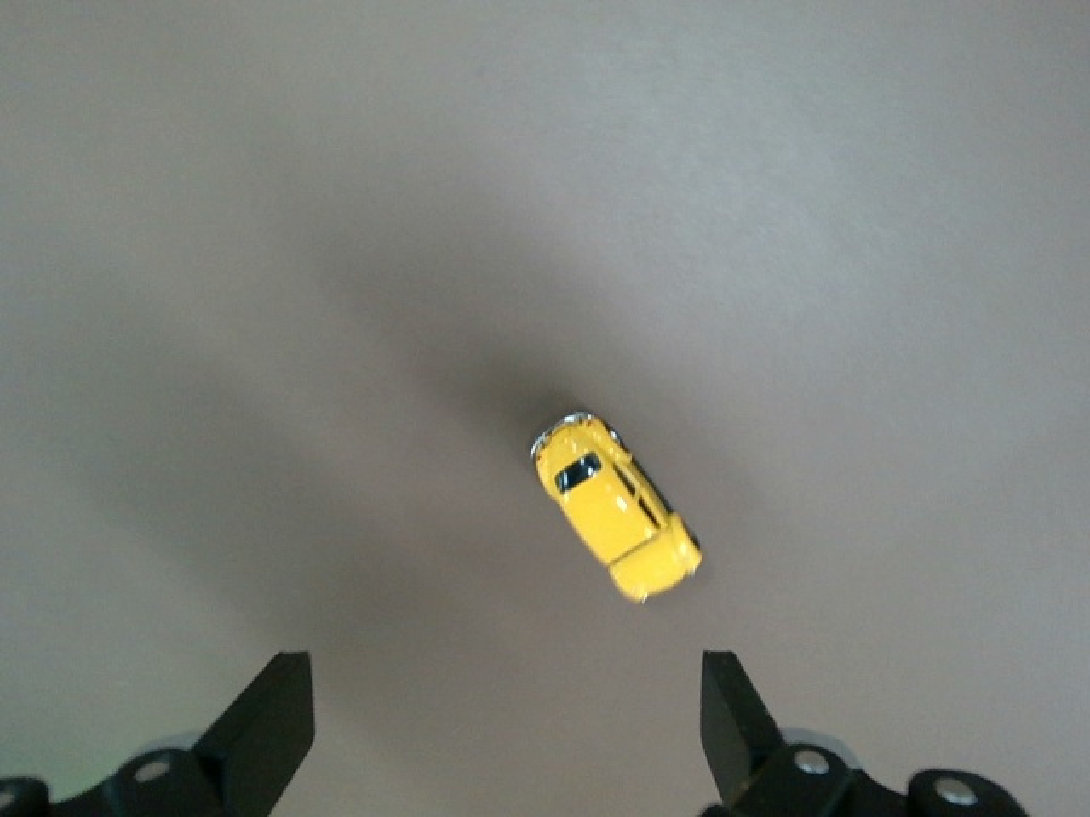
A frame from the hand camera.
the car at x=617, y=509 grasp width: 2in
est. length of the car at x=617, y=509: 4in
